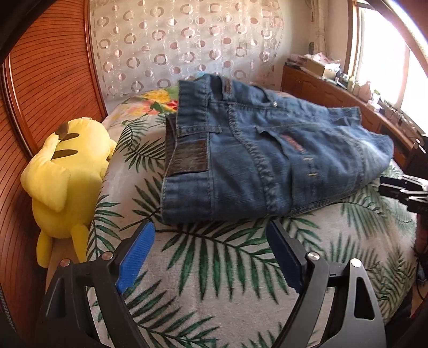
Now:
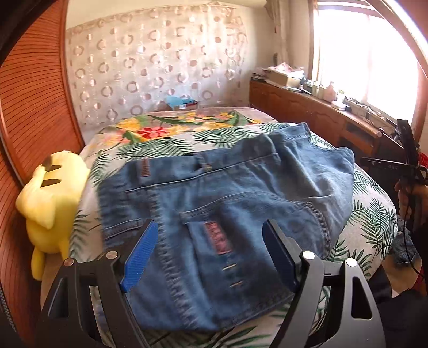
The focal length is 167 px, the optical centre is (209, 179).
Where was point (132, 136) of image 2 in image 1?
[161, 107]
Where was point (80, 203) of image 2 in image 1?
[106, 183]
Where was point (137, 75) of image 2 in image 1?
[167, 48]
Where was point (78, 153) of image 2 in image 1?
[100, 122]
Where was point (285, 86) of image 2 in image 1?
[321, 77]
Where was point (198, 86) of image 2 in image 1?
[231, 65]
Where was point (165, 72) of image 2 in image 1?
[196, 48]
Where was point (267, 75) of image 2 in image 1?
[303, 62]
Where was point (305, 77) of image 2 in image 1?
[341, 71]
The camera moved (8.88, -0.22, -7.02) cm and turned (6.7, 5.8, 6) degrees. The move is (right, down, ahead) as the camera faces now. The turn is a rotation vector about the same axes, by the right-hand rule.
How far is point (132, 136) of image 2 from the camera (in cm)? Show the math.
Match in image 1: (161, 107)
Lens distortion: too large to triangulate
Depth ≈ 93.8 cm
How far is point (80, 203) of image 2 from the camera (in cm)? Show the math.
Match in image 1: (106, 183)
Lens distortion: too large to triangulate
Depth ≈ 23.3 cm
